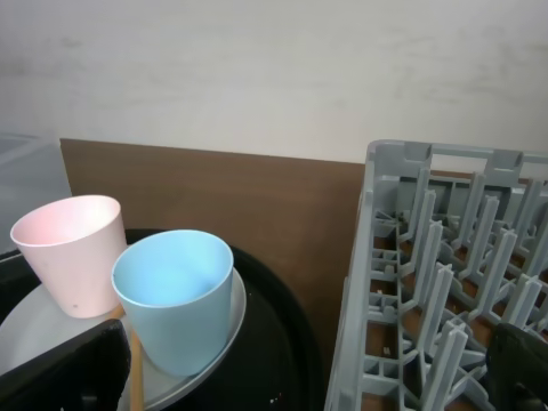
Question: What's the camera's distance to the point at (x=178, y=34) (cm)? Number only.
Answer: 59.3

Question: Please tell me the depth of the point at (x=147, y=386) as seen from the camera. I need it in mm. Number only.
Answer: 258

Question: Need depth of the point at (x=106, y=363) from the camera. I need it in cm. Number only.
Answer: 8.8

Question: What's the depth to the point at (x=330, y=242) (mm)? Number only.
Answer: 425

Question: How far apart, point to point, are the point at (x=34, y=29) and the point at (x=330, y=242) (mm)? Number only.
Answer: 621

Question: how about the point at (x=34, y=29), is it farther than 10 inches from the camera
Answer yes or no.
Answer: yes

